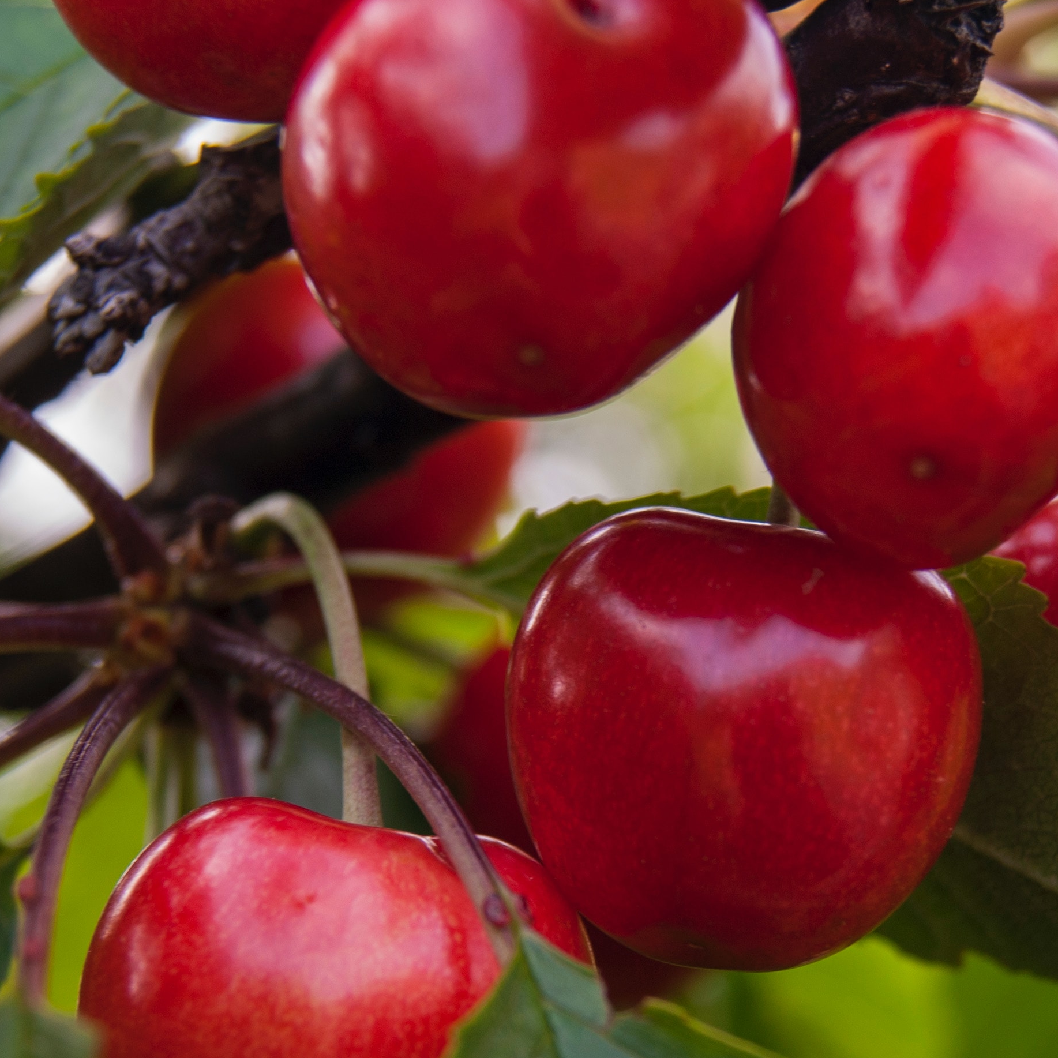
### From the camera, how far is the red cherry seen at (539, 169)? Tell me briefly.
The depth of the red cherry seen at (539, 169) is 92 millimeters.

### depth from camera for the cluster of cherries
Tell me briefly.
From the viewpoint of this photo, the cluster of cherries is 96 millimeters away.

